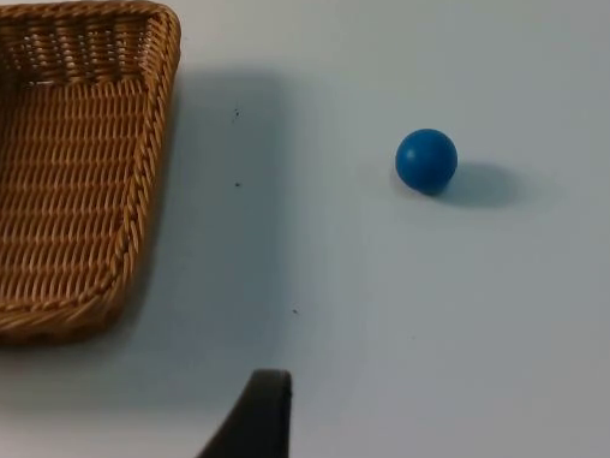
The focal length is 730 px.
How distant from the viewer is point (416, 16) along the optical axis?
66.2 cm

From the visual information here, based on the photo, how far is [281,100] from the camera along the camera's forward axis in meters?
0.599

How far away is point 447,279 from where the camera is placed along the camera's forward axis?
1.552ft

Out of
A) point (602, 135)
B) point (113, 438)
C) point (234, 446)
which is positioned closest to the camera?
point (234, 446)

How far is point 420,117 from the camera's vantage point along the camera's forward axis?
1.889 ft

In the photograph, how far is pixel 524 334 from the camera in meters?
0.443

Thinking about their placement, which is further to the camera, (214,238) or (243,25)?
(243,25)

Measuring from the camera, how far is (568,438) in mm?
400

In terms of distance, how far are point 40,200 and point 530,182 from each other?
34.8 centimetres

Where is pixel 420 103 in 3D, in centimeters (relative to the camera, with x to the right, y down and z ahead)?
(9.3, -10.0, 58.5)

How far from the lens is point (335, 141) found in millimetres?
564

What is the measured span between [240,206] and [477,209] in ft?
0.550

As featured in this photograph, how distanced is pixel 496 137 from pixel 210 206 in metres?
0.222

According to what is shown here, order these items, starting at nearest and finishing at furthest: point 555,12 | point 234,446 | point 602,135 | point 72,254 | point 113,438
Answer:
point 234,446 → point 113,438 → point 72,254 → point 602,135 → point 555,12

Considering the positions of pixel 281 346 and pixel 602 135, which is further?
pixel 602 135

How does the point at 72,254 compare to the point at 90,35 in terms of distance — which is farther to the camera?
the point at 90,35

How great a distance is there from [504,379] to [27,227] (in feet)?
1.076

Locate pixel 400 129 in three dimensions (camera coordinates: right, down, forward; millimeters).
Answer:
(74, -78, 568)

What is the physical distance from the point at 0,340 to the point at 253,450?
410 mm

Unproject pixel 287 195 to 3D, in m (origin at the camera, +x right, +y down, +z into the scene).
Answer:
(-0.013, -0.024, 0.530)

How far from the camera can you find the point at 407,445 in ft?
1.323

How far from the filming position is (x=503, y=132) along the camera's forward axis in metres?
0.558

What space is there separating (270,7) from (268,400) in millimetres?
628
